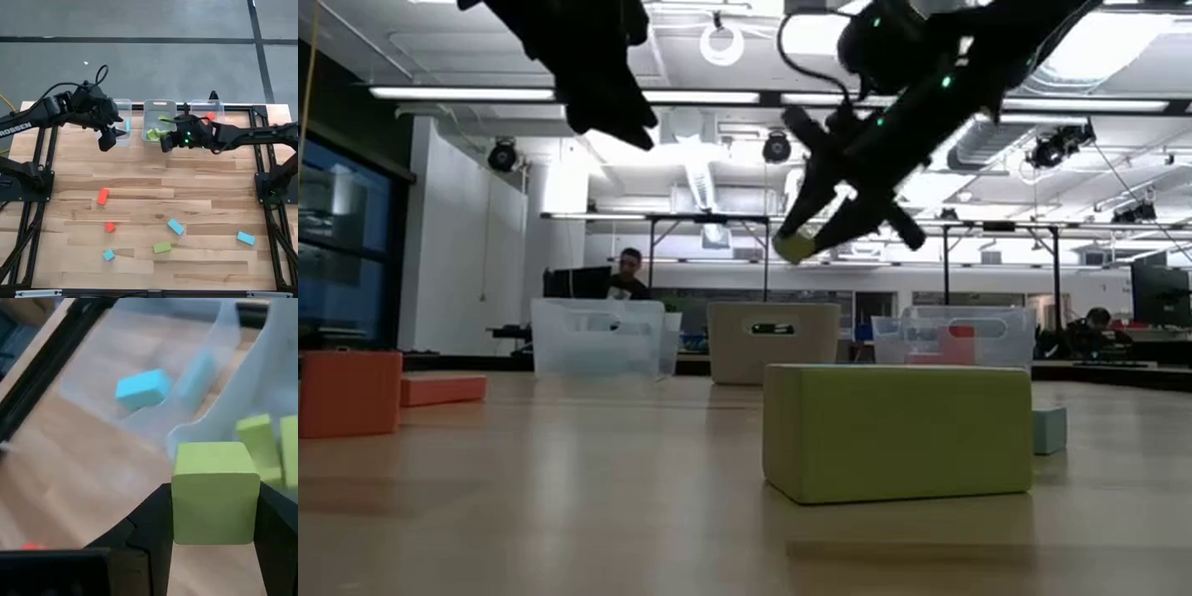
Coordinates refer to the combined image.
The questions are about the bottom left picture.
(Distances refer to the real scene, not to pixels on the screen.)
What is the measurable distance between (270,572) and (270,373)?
23.4cm

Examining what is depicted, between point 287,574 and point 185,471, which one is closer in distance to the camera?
point 287,574

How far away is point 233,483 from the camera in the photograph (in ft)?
0.29

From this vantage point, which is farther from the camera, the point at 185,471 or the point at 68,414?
the point at 68,414

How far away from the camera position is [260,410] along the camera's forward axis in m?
0.26

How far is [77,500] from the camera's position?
352mm

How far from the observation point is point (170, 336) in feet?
1.27

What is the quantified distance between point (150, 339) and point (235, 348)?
148 millimetres

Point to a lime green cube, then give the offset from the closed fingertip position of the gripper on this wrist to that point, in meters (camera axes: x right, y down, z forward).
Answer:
[214, 492], offset (-0.003, -0.003, -0.017)

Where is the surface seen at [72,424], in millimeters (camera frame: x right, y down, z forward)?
(-114, -35, 425)

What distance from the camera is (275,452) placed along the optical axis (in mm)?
218

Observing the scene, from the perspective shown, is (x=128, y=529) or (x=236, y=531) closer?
(x=128, y=529)

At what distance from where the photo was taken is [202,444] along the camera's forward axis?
0.12 m

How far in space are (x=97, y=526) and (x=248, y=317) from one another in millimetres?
302

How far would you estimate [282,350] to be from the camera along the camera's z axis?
255 mm

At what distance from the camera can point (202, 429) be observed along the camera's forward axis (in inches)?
9.07

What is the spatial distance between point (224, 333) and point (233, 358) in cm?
3.4

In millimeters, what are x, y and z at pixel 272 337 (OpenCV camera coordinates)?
(116, -104, 238)
